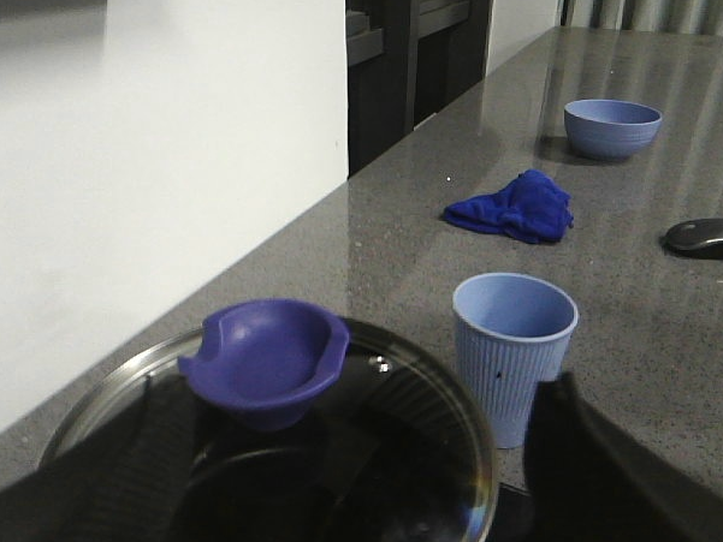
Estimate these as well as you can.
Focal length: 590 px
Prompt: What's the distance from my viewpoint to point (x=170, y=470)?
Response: It's 102mm away.

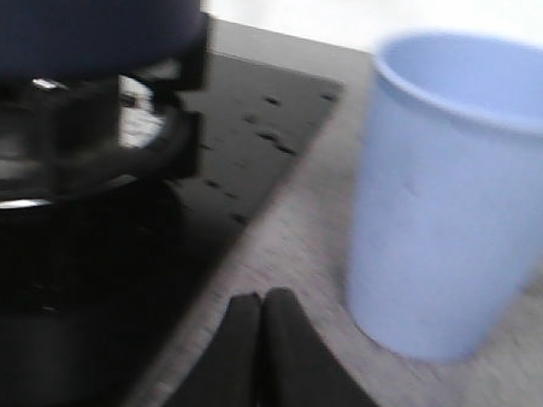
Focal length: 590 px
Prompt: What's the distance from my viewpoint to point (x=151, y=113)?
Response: It's 336mm away.

